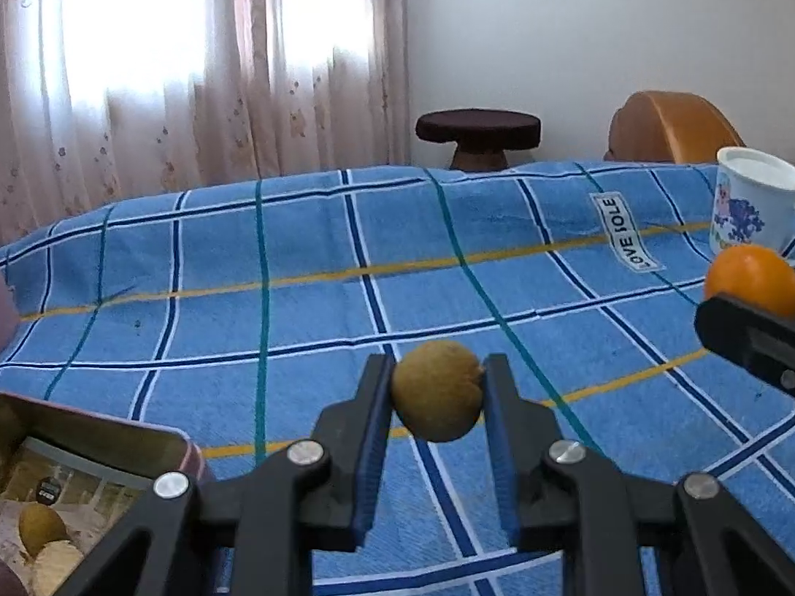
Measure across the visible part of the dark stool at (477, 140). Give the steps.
Physical size ≈ 53.7 cm
Endpoints: (425, 140), (539, 140)
Apparent size = 539 - 425 = 114 px
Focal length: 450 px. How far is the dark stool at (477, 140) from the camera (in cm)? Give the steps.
Depth = focal length × physical size / apparent size = 450 × 53.7 / 114 = 212.0 cm
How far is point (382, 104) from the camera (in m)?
2.162
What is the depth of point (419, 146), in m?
2.458
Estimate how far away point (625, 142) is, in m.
1.653
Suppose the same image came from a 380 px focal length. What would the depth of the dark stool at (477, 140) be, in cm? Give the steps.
Depth = focal length × physical size / apparent size = 380 × 53.7 / 114 = 179.0 cm
